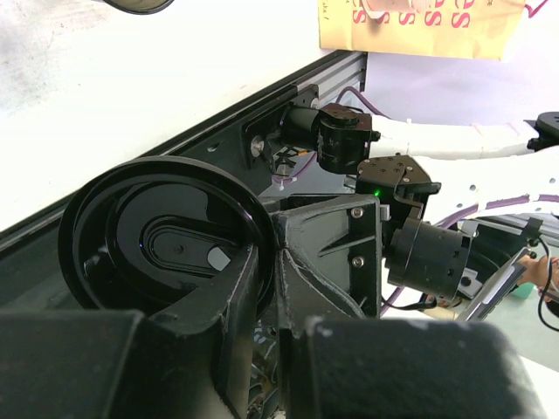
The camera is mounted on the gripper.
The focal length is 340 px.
The distance from the camera to point (302, 72) is 544mm.
Comparing point (311, 90) with point (132, 279), the nearer to the camera is point (132, 279).
Point (27, 91) has a depth from the camera of 247mm.
Seen from the camera, point (36, 27) lies at a depth of 239mm.
Along the camera's viewing axis, point (28, 132) is 255mm out.
Along the camera's viewing axis, point (330, 106) is 473mm out.
